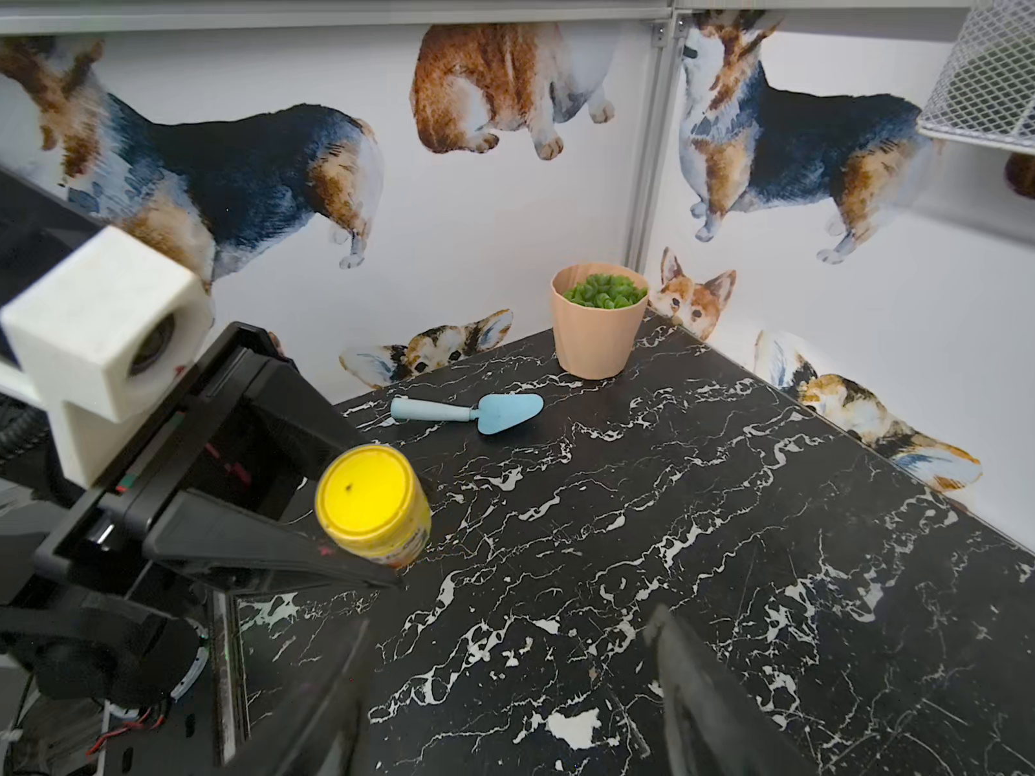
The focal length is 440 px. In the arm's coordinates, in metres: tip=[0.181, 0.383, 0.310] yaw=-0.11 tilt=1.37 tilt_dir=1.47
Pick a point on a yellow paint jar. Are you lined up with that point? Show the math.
Yellow paint jar: pixel (374, 513)
Where the gripper would land if lowered straight down: below the image
Offset right in the image ~ -0.044 m
Offset up in the image ~ 0.038 m
Image right, in the arm's axes = (cos(yaw), sin(yaw)) = (cos(-0.11), sin(-0.11)) = (0.994, -0.110)
Image up, in the arm's axes = (-sin(yaw), cos(yaw)) = (0.110, 0.994)
Move = offset right * image right + offset up * image up = -0.044 * (0.994, -0.110) + 0.038 * (0.110, 0.994) = (-0.040, 0.043) m
Goal = tip + move = (0.181, 0.383) + (-0.040, 0.043) = (0.141, 0.426) m
Length of the move = sqrt((-0.040)**2 + 0.043**2) = 0.059 m
Lined up (within 0.02 m)? 0.059 >= 0.02, so no
